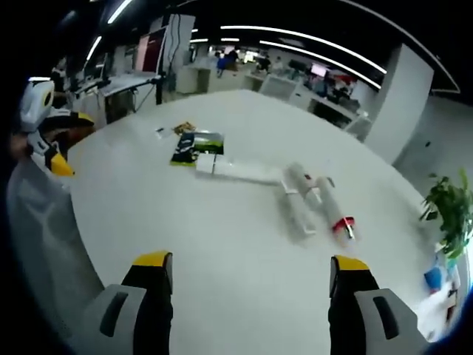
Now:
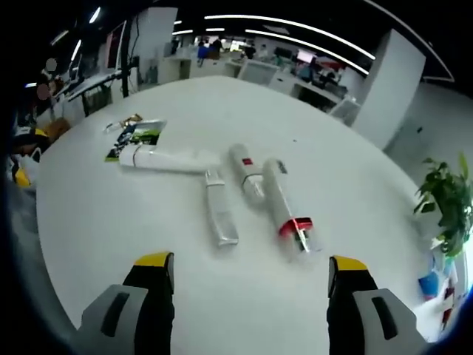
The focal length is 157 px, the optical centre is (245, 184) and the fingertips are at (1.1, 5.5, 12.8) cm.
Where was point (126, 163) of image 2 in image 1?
[204, 170]
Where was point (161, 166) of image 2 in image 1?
[240, 175]
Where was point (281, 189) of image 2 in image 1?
[334, 198]
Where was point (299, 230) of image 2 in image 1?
[348, 225]
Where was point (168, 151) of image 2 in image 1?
[244, 163]
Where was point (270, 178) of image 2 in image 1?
[324, 190]
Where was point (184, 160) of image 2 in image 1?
[260, 172]
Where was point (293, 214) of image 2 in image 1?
[344, 214]
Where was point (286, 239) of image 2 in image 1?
[338, 232]
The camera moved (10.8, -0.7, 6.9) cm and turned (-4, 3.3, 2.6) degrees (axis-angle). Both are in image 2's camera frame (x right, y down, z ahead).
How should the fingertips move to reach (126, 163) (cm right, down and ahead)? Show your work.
In image 1: (204, 170)
Lens distortion: too large to triangulate
Depth by eye ≈ 21.1 cm
Right of the camera ≈ -20.5 cm
Down from the camera ≈ -3.6 cm
From the fingertips = (right, down, depth) − fingertips = (-20.5, -3.6, 21.1) − (1.1, 5.5, 12.8) = (-21.6, -9.1, 8.3) cm
Would the fingertips close on that exact spot? no
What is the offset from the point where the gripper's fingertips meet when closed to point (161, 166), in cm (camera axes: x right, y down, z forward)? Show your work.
In image 1: (240, 175)
Lens distortion: too large to triangulate
Depth by eye ≈ 23.0 cm
Right of the camera ≈ -13.8 cm
Down from the camera ≈ -3.0 cm
From the fingertips = (right, down, depth) − fingertips = (-13.8, -3.0, 23.0) − (1.1, 5.5, 12.8) = (-14.9, -8.5, 10.2) cm
Would the fingertips close on that exact spot? no
